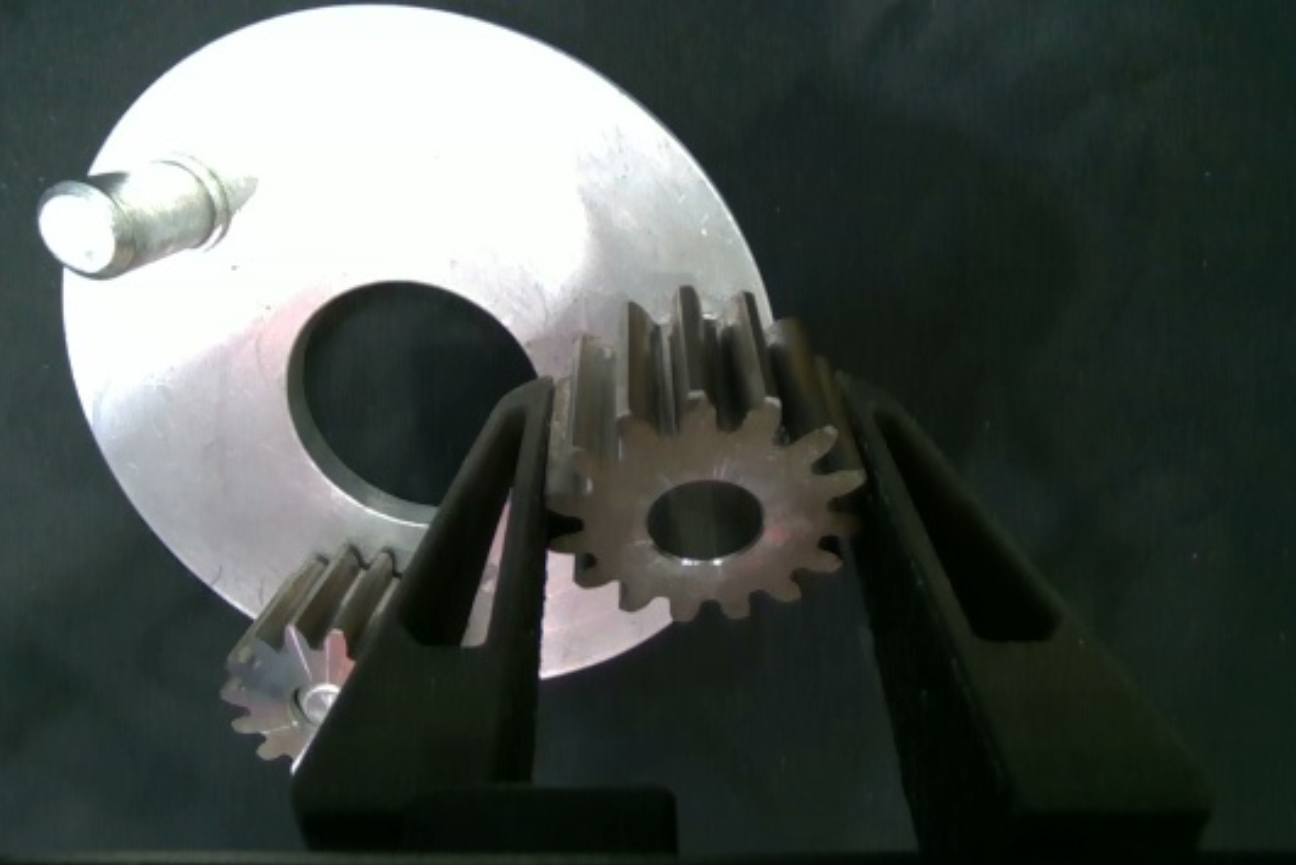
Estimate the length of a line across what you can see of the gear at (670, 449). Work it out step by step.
Physical size ≈ 4.0 cm
Opposite edges: (603, 344), (761, 590)
Size in pixels = √((761 − 603)² + (590 − 344)²) = 292 px
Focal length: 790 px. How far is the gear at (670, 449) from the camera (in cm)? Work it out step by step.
Distance from the camera = focal length × physical size ÷ size in pixels = 790 × 4.0 ÷ 292 = 10.8 cm
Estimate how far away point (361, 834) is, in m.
0.064
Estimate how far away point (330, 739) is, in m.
0.068
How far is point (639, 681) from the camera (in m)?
0.186
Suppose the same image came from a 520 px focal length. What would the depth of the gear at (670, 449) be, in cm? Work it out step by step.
Distance from the camera = focal length × physical size ÷ size in pixels = 520 × 4.0 ÷ 292 = 7.1 cm
